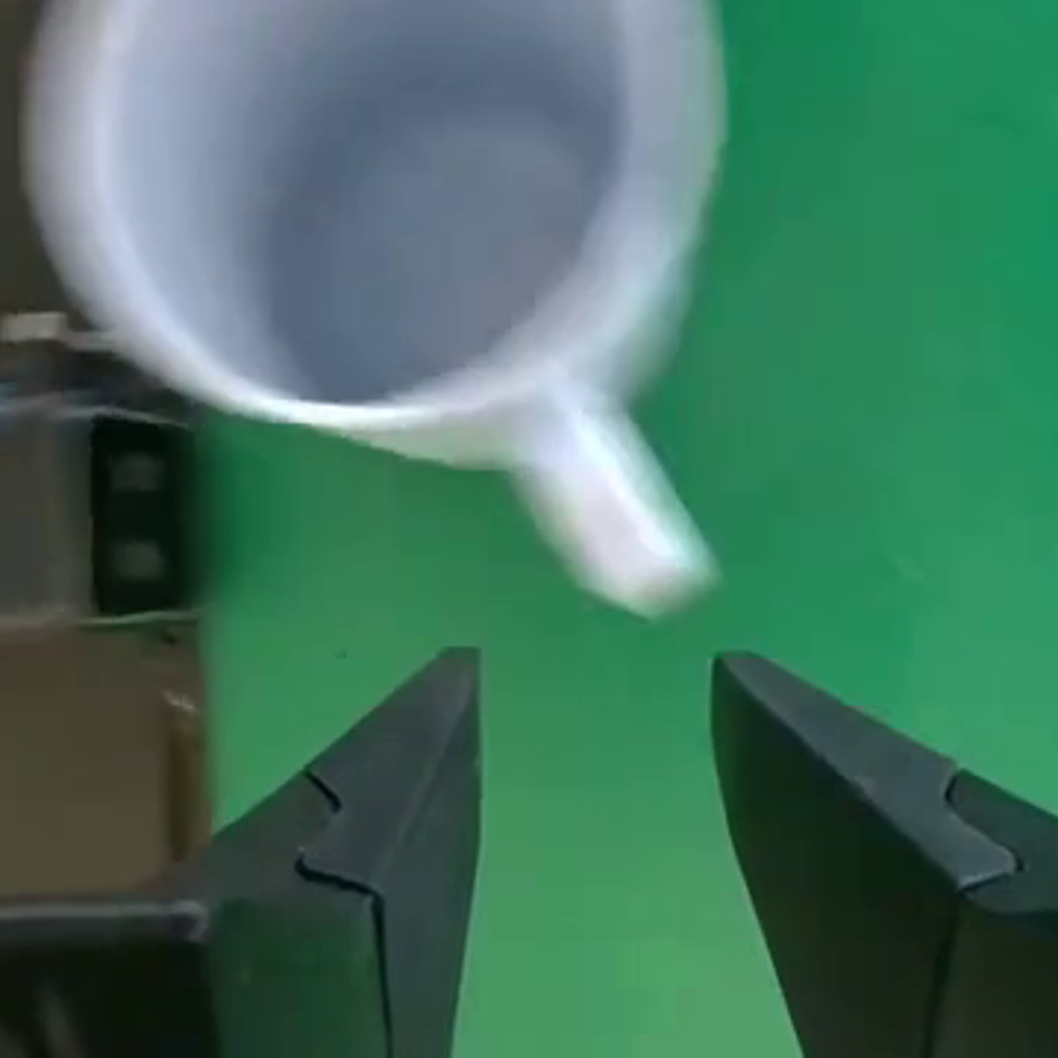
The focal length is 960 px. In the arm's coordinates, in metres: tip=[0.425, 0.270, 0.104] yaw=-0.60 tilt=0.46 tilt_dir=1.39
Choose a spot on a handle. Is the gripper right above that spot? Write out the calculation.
Handle: pixel (603, 501)
Spot straight below the gripper: (676, 640)
Error right in the image ≈ -0.006 m
Error up in the image ≈ 0.024 m
Image right, in the arm's axes = (cos(yaw), sin(yaw)) = (cos(-0.60), sin(-0.60)) = (0.825, -0.565)
Image up, in the arm's axes = (-sin(yaw), cos(yaw)) = (0.565, 0.825)
Move = error right · image right + error up · image up = -0.006 · (0.825, -0.565) + 0.024 · (0.565, 0.825) = (0.009, 0.023) m
New position = tip + move = (0.425, 0.270) + (0.009, 0.023) = (0.434, 0.293) m
Length of the move = √(0.009² + 0.023²) = 0.025 m
Lined up (within 0.02 m)? 0.025 ≥ 0.02, so no
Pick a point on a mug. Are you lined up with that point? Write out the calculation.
Mug: pixel (245, 157)
Spot straight below the gripper: (676, 640)
Error right in the image ≈ -0.070 m
Error up in the image ≈ 0.087 m
Image right, in the arm's axes = (cos(yaw), sin(yaw)) = (cos(-0.60), sin(-0.60)) = (0.825, -0.565)
Image up, in the arm's axes = (-sin(yaw), cos(yaw)) = (0.565, 0.825)
Move = error right · image right + error up · image up = -0.070 · (0.825, -0.565) + 0.087 · (0.565, 0.825) = (-0.009, 0.111) m
New position = tip + move = (0.425, 0.270) + (-0.009, 0.111) = (0.416, 0.381) m
Length of the move = √((-0.009)² + 0.111²) = 0.111 m
Lined up (within 0.02 m)? 0.111 ≥ 0.02, so no
